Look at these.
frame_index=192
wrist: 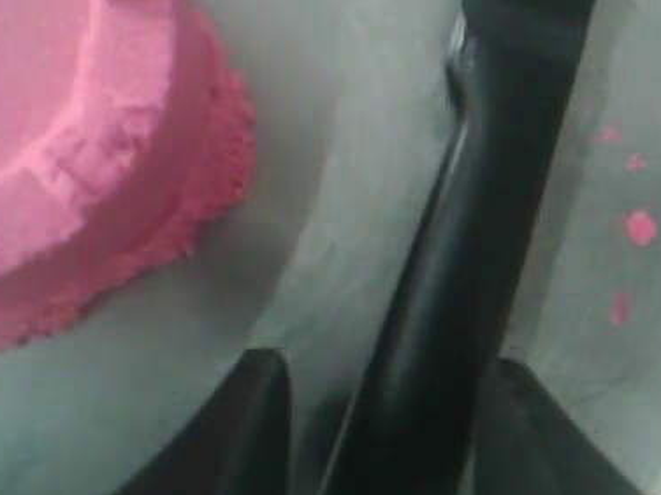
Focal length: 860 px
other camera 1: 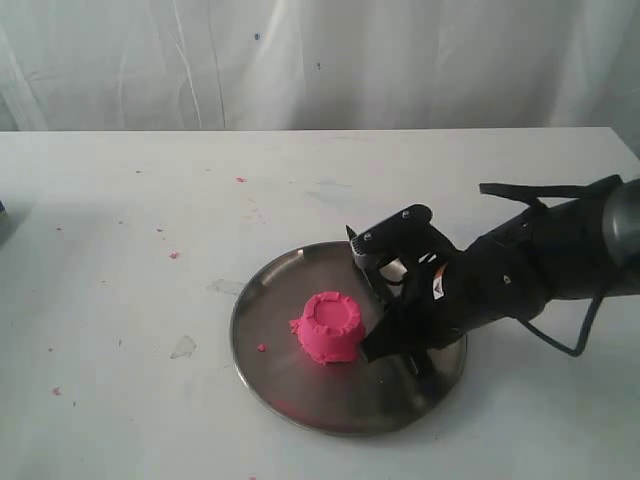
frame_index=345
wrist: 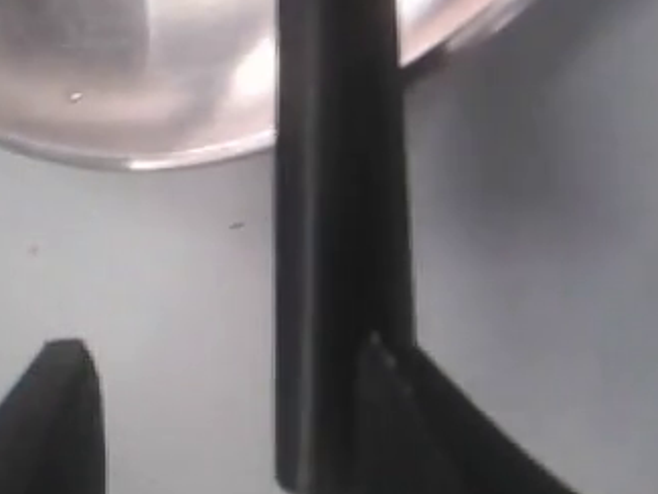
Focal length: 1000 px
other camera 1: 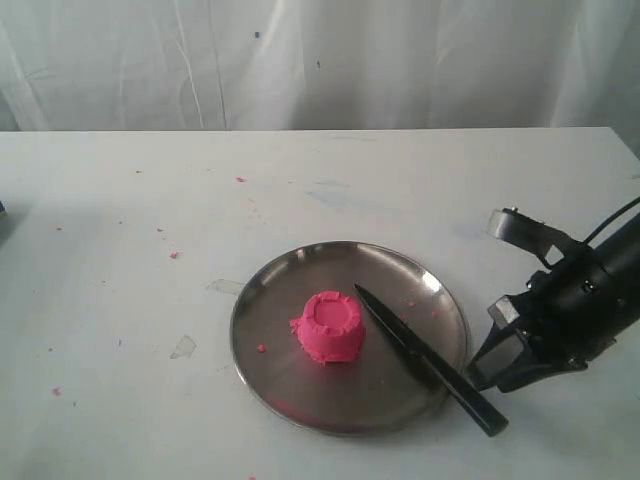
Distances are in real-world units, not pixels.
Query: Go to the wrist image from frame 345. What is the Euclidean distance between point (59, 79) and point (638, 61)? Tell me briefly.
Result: 11.3 centimeters or so.
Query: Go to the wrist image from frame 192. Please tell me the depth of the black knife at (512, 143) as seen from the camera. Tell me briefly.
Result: Looks like 12.9 centimeters.
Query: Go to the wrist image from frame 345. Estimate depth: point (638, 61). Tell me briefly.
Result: Maybe 15.2 centimeters.
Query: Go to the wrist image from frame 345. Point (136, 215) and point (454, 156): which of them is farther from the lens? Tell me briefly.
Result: Point (136, 215) lies farther out.
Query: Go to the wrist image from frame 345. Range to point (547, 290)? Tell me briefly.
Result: Looks like 16.7 centimeters.
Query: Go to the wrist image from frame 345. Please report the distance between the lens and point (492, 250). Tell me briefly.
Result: That's 17.0 centimeters.
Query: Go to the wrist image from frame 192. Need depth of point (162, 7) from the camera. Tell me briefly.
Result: Maybe 10.7 centimeters.
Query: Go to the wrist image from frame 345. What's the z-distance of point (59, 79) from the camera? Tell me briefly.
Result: That's 20.2 centimeters.
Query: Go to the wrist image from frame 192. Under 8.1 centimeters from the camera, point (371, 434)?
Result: no
